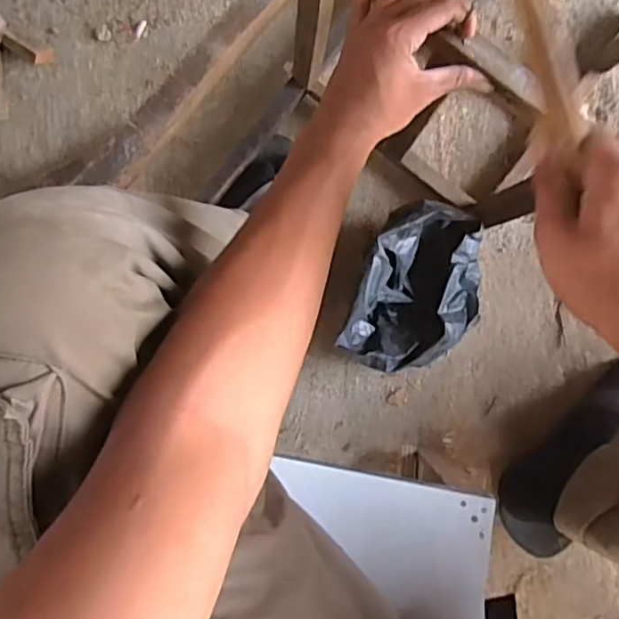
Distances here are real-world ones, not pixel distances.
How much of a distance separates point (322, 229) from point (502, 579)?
1.880ft

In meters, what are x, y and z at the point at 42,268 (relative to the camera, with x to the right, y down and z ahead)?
(-0.121, -0.021, 0.268)

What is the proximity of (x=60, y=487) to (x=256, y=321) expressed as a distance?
11.4cm

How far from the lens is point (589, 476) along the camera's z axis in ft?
1.944

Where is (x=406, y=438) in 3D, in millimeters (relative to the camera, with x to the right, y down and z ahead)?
(117, 148, 765)

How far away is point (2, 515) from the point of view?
27.0 cm

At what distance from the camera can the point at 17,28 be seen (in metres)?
0.766

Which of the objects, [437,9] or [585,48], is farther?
[585,48]

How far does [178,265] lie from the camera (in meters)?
0.361

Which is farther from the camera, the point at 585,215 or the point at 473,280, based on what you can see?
the point at 473,280

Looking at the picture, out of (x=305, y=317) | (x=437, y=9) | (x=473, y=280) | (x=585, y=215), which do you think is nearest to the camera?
(x=585, y=215)

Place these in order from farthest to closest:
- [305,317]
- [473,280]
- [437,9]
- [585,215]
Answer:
[473,280] → [437,9] → [305,317] → [585,215]

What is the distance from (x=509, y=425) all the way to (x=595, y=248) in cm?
51.3

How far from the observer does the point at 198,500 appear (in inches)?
9.92

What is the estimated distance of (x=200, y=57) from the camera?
40.9 centimetres

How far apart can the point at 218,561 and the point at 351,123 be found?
27.8 centimetres

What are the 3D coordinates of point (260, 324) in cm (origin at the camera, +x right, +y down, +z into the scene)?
(-2.5, 0.5, 30.9)

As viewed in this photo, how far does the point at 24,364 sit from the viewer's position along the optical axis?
0.855 feet

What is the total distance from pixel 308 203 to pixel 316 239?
0.026 m

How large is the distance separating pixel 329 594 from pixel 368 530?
0.139m

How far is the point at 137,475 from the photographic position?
0.246 metres

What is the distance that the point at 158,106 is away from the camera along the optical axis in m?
0.411
